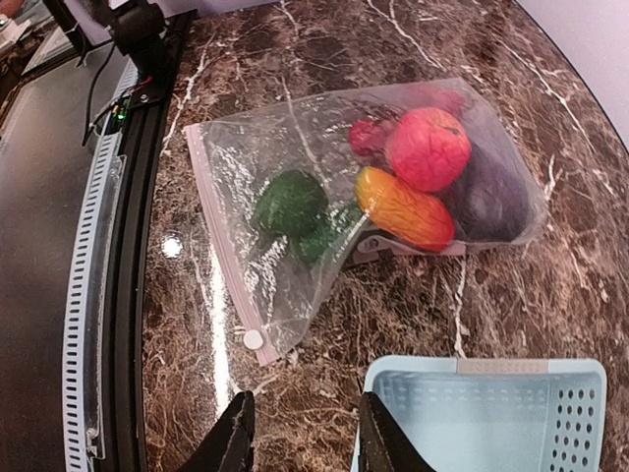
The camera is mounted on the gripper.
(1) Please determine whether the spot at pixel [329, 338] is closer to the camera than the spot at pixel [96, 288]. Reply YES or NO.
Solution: YES
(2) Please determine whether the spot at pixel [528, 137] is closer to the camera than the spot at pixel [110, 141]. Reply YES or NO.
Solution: YES
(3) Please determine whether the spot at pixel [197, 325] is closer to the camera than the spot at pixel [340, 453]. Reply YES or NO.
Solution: NO
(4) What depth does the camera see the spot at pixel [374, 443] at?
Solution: 7.0 centimetres
